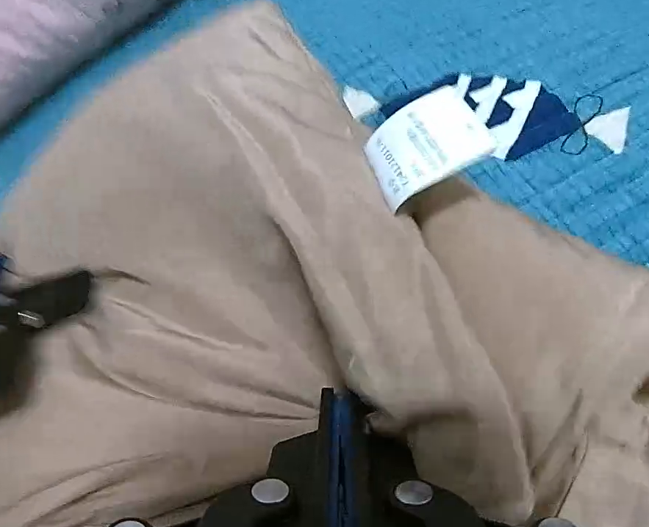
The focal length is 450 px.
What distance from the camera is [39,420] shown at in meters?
0.12

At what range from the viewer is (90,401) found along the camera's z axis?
0.13 meters

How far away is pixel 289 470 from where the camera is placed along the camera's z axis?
0.08 meters

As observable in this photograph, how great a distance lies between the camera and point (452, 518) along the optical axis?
0.07 meters
